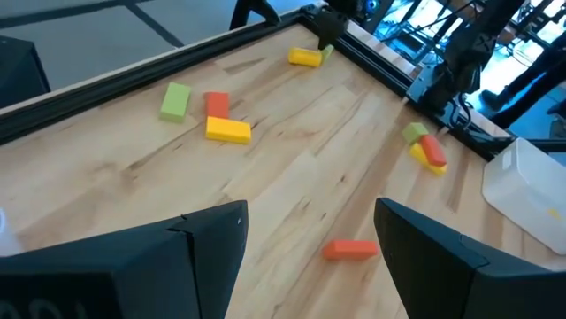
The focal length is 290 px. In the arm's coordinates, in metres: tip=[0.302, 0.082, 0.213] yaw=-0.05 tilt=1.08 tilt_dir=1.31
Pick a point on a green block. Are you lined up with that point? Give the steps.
Green block: at (173, 106)
Where the gripper would land if lowered vertically: below the picture
Error right in the picture: about -0.094 m
Error up in the picture: about 0.248 m
Picture right, in the arm's axes = (cos(yaw), sin(yaw)) = (cos(-0.05), sin(-0.05)) = (0.999, -0.050)
Picture up, in the arm's axes = (-sin(yaw), cos(yaw)) = (0.050, 0.999)
Move = error right * picture right + error up * picture up = -0.094 * (0.999, -0.050) + 0.248 * (0.050, 0.999) = (-0.082, 0.252) m
Target = tip + move = (0.302, 0.082) + (-0.082, 0.252) = (0.220, 0.334) m
Length of the move = sqrt((-0.082)^2 + 0.252^2) = 0.265 m
Lined up (within 0.02 m)? 0.265 >= 0.02, so no
